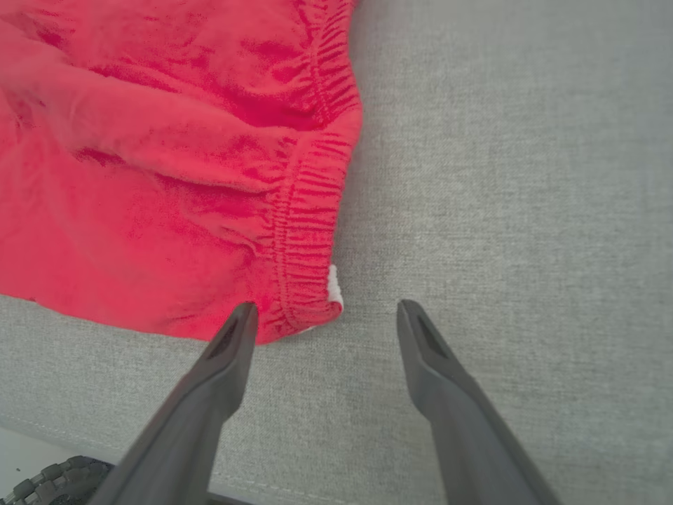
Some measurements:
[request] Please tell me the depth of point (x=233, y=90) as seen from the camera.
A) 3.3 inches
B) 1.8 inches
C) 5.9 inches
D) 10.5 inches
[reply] C)
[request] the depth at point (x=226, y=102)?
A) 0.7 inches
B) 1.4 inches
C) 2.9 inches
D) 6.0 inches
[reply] D)
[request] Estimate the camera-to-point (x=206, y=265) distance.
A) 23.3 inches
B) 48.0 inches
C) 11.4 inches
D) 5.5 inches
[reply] D)
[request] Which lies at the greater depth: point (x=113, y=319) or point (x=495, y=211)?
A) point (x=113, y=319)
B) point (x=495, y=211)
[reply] A)
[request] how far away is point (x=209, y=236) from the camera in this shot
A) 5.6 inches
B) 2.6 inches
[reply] A)
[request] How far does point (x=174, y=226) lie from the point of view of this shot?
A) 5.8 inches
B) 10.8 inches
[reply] A)
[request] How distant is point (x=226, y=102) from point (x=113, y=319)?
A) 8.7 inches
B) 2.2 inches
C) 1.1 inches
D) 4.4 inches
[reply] D)
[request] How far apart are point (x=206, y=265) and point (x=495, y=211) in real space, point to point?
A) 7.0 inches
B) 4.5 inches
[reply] B)
